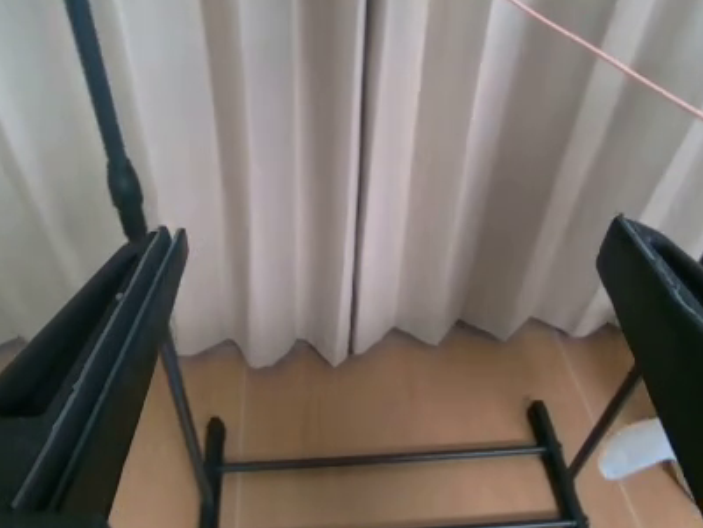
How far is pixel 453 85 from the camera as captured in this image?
3.192ft

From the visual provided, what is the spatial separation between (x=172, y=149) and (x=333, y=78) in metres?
0.31

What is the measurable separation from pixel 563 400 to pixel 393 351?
429 mm

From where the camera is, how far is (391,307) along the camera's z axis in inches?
55.04

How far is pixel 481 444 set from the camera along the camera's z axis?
1.30m

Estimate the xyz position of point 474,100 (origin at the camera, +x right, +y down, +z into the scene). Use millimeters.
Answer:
(206, -275, 968)

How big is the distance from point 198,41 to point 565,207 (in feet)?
2.58

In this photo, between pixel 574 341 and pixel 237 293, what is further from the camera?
pixel 574 341

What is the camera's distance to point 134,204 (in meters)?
0.61

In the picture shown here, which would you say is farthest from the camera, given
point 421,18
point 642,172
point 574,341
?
point 574,341

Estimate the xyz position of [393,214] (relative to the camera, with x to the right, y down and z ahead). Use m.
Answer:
(0.085, -0.100, 1.164)

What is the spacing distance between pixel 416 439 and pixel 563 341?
1.671 ft

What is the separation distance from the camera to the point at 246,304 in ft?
4.12

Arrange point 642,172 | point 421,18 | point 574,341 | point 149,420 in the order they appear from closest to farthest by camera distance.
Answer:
point 421,18, point 642,172, point 149,420, point 574,341

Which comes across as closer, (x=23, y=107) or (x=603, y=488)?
(x=23, y=107)

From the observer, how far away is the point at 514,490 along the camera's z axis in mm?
1228

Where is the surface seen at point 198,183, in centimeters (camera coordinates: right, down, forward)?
(-28.1, -15.0, 106.4)

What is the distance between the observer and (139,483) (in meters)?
1.21

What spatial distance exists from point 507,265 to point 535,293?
5.50 inches

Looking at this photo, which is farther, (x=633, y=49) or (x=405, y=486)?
(x=405, y=486)

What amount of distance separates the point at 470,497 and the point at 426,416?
0.675ft

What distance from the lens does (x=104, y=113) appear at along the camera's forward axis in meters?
0.54

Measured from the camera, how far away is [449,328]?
144.9 cm
